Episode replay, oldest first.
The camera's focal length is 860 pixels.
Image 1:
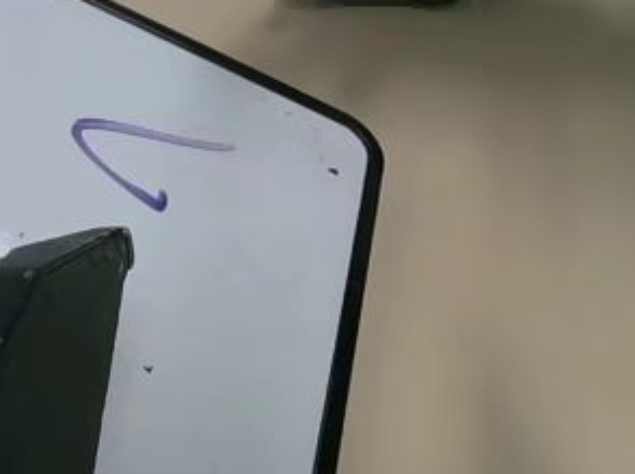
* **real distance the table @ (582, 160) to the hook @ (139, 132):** 0.132 m
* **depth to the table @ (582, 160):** 0.248 m
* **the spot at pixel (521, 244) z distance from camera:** 0.229 m
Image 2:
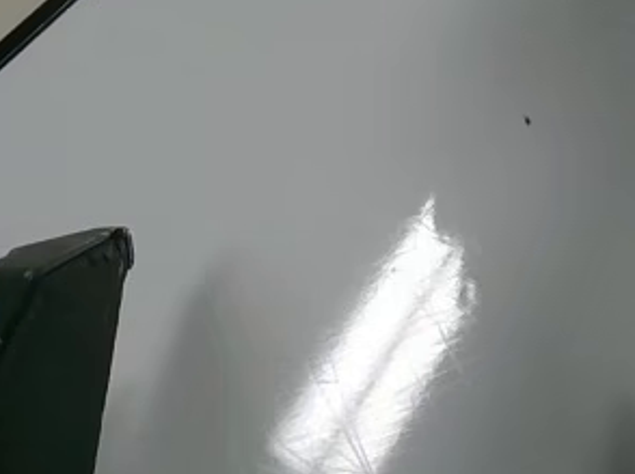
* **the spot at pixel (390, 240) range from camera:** 0.136 m
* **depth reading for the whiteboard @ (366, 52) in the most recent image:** 0.157 m
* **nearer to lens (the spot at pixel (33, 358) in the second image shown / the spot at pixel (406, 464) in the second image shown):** the spot at pixel (33, 358) in the second image shown
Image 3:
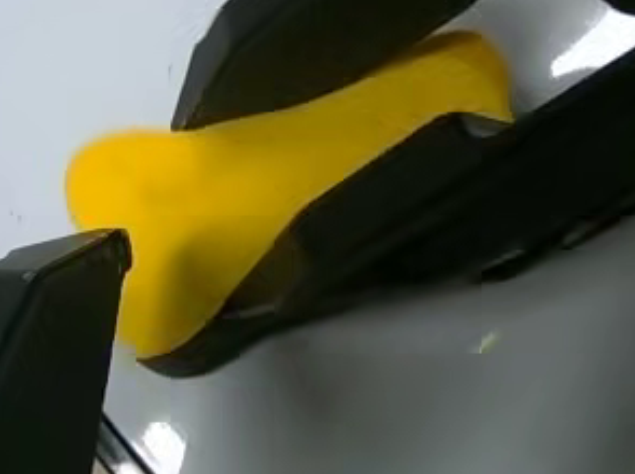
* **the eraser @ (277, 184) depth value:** 0.123 m
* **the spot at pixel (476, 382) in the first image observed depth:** 0.201 m
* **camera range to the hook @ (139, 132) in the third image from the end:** 0.183 m
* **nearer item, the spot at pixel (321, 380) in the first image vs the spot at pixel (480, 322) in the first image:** the spot at pixel (321, 380) in the first image
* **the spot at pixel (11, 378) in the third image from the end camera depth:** 0.069 m
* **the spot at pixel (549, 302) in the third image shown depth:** 0.124 m
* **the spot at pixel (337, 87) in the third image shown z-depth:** 0.122 m
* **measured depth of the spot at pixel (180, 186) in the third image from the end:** 0.181 m
